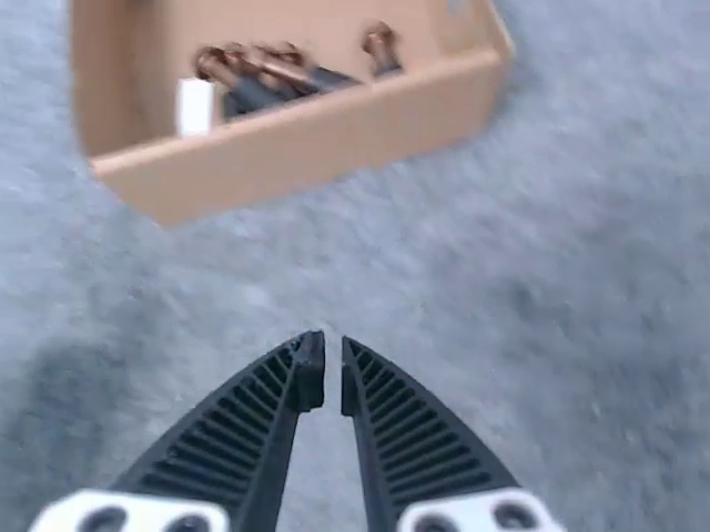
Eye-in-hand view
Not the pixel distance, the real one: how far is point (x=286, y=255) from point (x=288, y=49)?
124 mm
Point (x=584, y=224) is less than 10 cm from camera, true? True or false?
false
